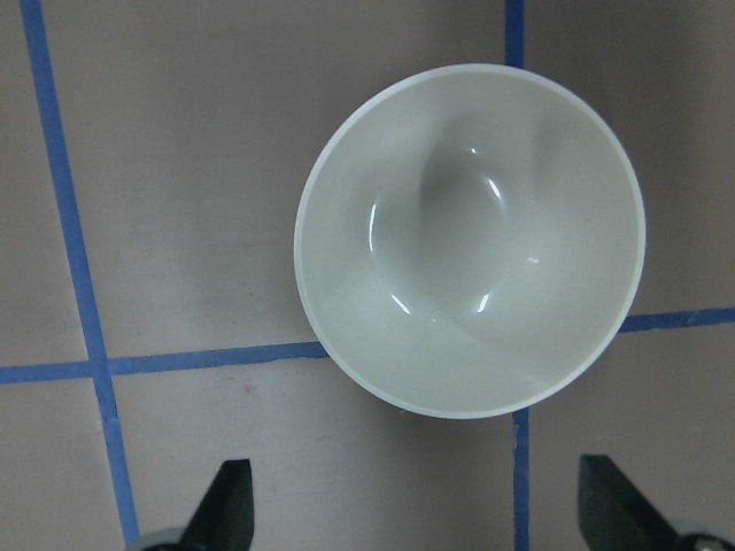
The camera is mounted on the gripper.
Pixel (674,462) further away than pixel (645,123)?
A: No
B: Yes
B
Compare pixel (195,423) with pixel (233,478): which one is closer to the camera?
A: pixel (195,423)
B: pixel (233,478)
B
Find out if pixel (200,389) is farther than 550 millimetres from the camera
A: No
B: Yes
A
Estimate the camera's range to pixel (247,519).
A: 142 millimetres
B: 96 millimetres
A
